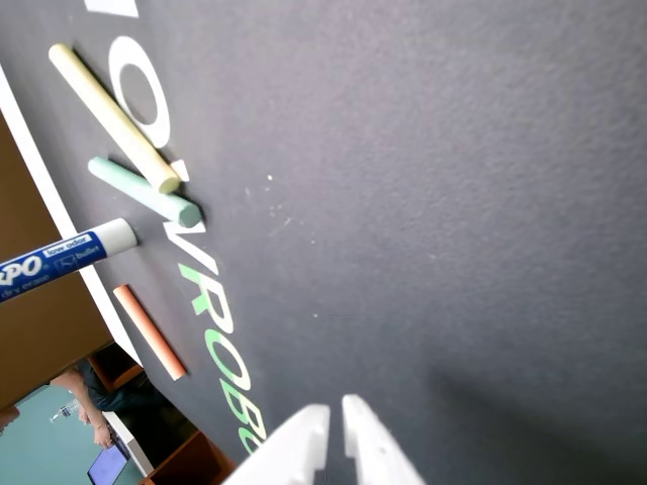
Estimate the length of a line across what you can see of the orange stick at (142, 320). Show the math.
True size ≈ 8.0 cm
Endpoints: (119, 286), (180, 376)
Apparent size = √((180 − 119)² + (376 − 286)²) = 109 px
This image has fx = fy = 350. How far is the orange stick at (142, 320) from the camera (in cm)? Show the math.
Distance from the camera = focal length × true size / apparent size = 350 × 8.0 / 109 = 25.7 cm
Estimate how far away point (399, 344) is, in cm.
9.7
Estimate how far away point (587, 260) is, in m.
0.059
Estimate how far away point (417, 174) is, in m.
0.072
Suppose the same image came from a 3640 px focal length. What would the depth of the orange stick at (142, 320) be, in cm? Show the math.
Distance from the camera = focal length × true size / apparent size = 3640 × 8.0 / 109 = 267.2 cm
